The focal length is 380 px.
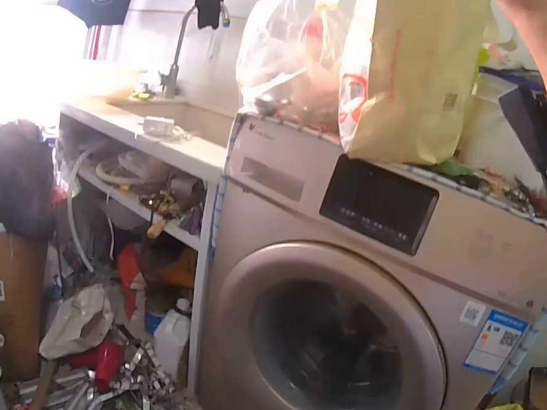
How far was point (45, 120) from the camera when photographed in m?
1.309

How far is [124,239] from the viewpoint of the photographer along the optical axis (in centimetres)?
131.1

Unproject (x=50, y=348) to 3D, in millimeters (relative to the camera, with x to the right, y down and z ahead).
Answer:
(-722, 438, 978)

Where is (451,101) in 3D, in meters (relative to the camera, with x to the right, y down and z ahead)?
(0.245, -0.148, 0.471)

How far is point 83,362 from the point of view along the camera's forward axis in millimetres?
1024

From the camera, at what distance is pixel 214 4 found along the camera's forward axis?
123.9cm

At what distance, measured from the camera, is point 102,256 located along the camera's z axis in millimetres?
1459

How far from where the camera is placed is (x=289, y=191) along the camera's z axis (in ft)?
2.054

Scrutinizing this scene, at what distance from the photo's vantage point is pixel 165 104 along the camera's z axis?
55.16 inches

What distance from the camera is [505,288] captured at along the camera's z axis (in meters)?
0.449

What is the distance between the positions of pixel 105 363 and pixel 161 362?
0.578ft

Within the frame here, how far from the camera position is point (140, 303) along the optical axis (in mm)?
1314

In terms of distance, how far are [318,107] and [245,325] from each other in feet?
1.479

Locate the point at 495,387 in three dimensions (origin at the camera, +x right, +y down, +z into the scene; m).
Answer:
(0.365, 0.311, 0.498)

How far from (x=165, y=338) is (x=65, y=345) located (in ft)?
1.206
